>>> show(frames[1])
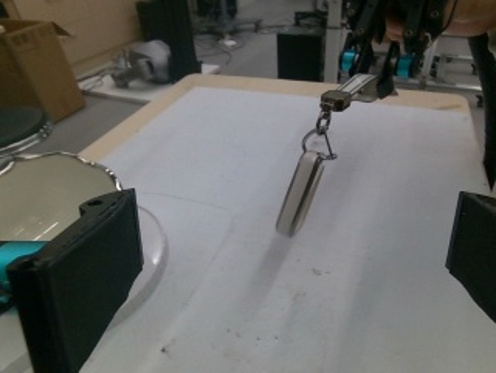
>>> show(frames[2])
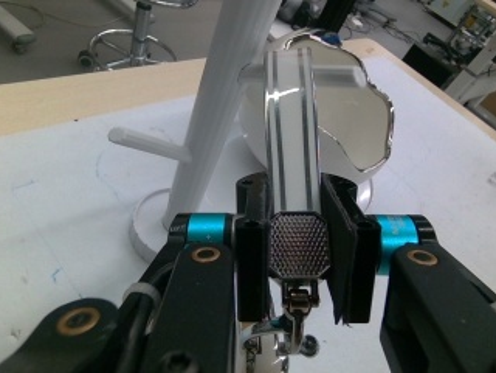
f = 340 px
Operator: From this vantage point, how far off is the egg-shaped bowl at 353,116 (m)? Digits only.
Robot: 0.31
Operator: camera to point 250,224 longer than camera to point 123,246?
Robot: no
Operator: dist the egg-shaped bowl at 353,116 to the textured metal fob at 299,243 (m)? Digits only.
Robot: 0.24
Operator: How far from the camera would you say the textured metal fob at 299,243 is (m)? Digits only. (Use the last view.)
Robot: 0.09
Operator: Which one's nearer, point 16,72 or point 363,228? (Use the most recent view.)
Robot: point 363,228
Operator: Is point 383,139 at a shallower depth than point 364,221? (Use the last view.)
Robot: no
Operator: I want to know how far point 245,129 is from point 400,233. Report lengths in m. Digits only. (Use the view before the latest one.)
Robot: 0.29
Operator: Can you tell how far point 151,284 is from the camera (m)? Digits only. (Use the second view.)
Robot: 0.07
